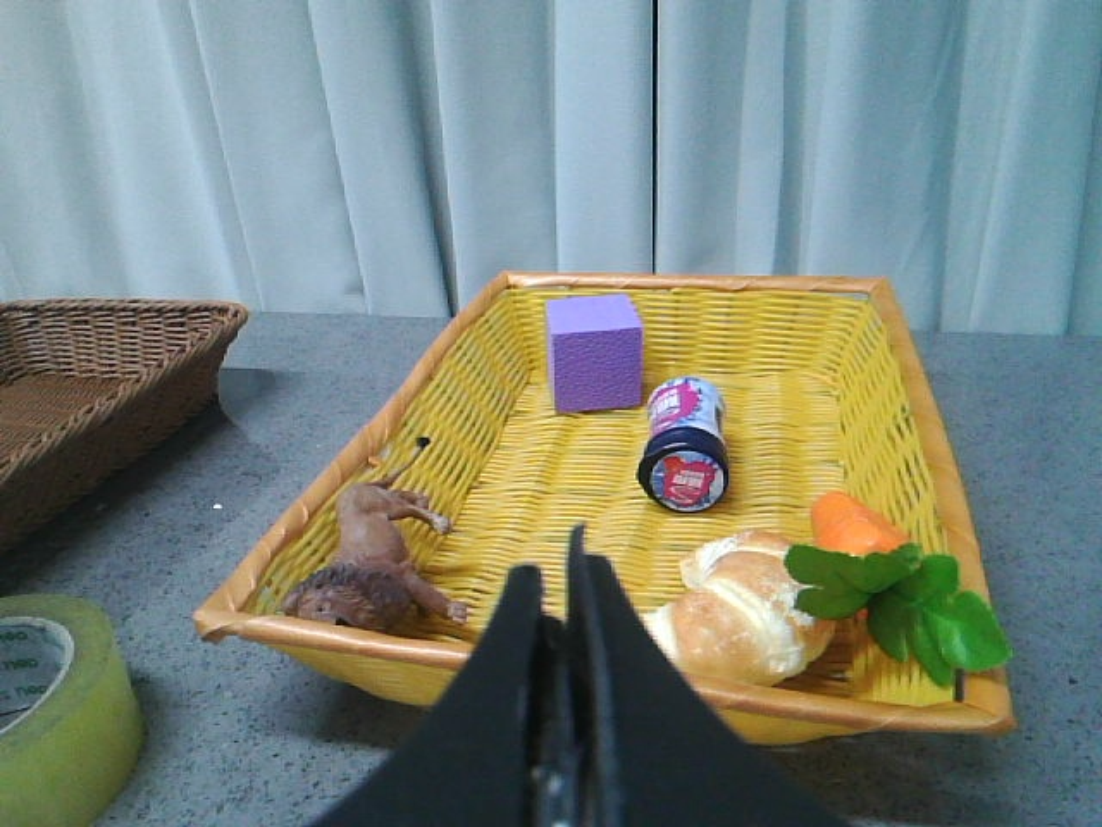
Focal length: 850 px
[request] In a mirror-image copy of the picture, is the tape at pixel <71, 715> farther right than the purple block at pixel <594, 331>?
1. yes
2. no
[reply] 1
[request] Scrolling through this picture from its lower end, which of the brown toy animal at pixel <369, 586> or the tape at pixel <71, 715> do you come across first?
1. the brown toy animal
2. the tape
[reply] 2
[request] Camera's view: is leftward or rightward the way to push the tape at pixel <71, 715> so it ends up touching the brown toy animal at pixel <369, 586>?
1. leftward
2. rightward
[reply] 2
[request] If only the left half of the picture were blacked out, would the brown toy animal at pixel <369, 586> be mostly blacked out too?
1. yes
2. no
[reply] 1
